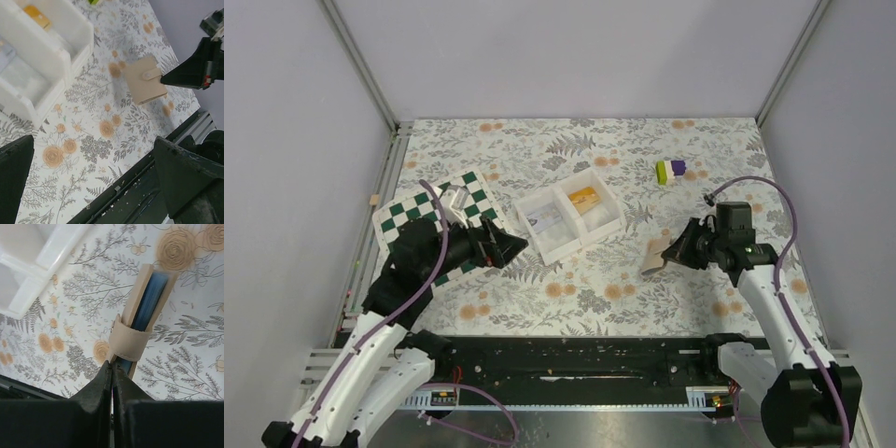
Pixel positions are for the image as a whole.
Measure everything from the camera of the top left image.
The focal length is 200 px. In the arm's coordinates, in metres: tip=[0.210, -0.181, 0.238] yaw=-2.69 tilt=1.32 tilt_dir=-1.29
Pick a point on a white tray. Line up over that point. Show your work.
White tray: pixel (50, 89)
Spot straight below the gripper: (12, 170)
Error right in the image ≈ 0.038 m
Error up in the image ≈ 0.147 m
Image right, in the arm's axes = (cos(yaw), sin(yaw)) = (cos(-2.69), sin(-2.69)) = (-0.900, -0.436)
Image up, in the arm's axes = (-sin(yaw), cos(yaw)) = (0.436, -0.900)
Move = error right × image right + error up × image up = 0.038 × (-0.900, -0.436) + 0.147 × (0.436, -0.900) = (0.030, -0.149) m
Target = tip + move = (0.210, -0.181) + (0.030, -0.149) = (0.240, -0.330) m
Distance to move = √(0.030² + (-0.149)²) = 0.152 m
Lined up before the move (within 0.02 m)? 0.152 ≥ 0.02, so no
